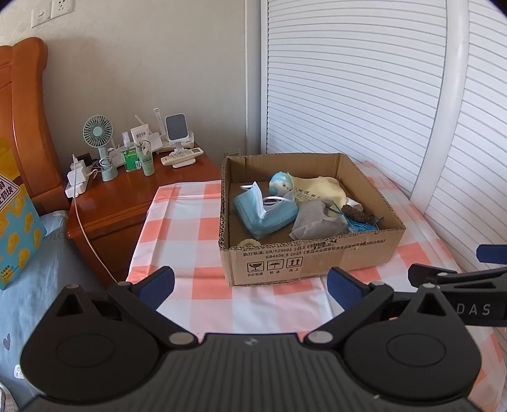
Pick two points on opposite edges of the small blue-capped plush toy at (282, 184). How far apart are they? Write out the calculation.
Physical span: about 4.2 cm
Edge pixels: (269, 183), (292, 185)
Span in the image = sqrt((292 - 269)^2 + (185 - 183)^2) = 23 px
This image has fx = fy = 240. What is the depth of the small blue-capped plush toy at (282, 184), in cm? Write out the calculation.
Distance from the camera = focal length * physical span / span in the image = 240 * 4.2 / 23 = 43.8 cm
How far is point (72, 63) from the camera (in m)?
0.52
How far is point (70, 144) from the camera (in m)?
0.68
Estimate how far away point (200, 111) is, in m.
0.89
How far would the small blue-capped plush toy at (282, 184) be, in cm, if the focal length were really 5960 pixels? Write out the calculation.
Distance from the camera = focal length * physical span / span in the image = 5960 * 4.2 / 23 = 1088.3 cm
